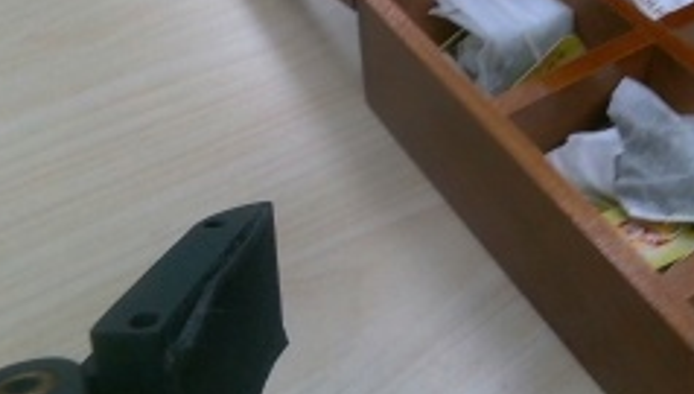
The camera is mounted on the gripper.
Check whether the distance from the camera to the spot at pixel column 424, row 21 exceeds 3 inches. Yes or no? Yes.
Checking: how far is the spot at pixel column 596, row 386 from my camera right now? About 6.6 inches.
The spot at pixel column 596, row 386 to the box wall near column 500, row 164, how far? About 2.7 inches.
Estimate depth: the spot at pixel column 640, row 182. About 6.1 inches.
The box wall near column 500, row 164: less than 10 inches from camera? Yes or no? Yes.
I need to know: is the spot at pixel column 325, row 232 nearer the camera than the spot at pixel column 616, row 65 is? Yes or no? No.
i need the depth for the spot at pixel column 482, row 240 About 7.7 inches.
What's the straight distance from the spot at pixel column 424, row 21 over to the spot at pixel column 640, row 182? About 3.5 inches.
